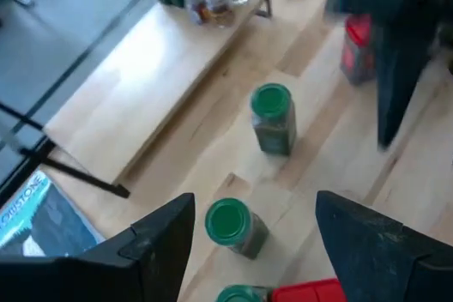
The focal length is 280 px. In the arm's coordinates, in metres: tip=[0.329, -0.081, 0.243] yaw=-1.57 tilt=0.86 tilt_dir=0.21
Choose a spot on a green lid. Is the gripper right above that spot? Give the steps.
Green lid: pixel (227, 215)
Where the gripper would land: (285, 269)
Gap right in the picture: about -0.044 m
Gap up in the picture: about 0.038 m
Picture right, in the arm's axes = (cos(yaw), sin(yaw)) = (cos(-1.57), sin(-1.57)) = (0.001, -1.000)
Picture up, in the arm's axes = (-sin(yaw), cos(yaw)) = (1.000, 0.001)
Move = gap right * picture right + gap up * picture up = -0.044 * (0.001, -1.000) + 0.038 * (1.000, 0.001) = (0.038, 0.044) m
New position = tip + move = (0.329, -0.081) + (0.038, 0.044) = (0.367, -0.037) m
Distance to move = sqrt(0.038^2 + 0.044^2) = 0.058 m
Lined up (within 0.02 m)? 0.058 >= 0.02, so no
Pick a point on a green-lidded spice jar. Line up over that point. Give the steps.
Green-lidded spice jar: pixel (238, 296)
Where the gripper would land: (285, 269)
Gap right in the picture: about -0.035 m
Gap up in the picture: about -0.030 m
Picture right, in the arm's axes = (cos(yaw), sin(yaw)) = (cos(-1.57), sin(-1.57)) = (0.001, -1.000)
Picture up, in the arm's axes = (-sin(yaw), cos(yaw)) = (1.000, 0.001)
Move = gap right * picture right + gap up * picture up = -0.035 * (0.001, -1.000) + (-0.030) * (1.000, 0.001) = (-0.030, 0.035) m
New position = tip + move = (0.329, -0.081) + (-0.030, 0.035) = (0.299, -0.046) m
Distance to move = sqrt((-0.030)^2 + 0.035^2) = 0.046 m
Lined up before moving (within 0.02 m)? 0.046 >= 0.02, so no
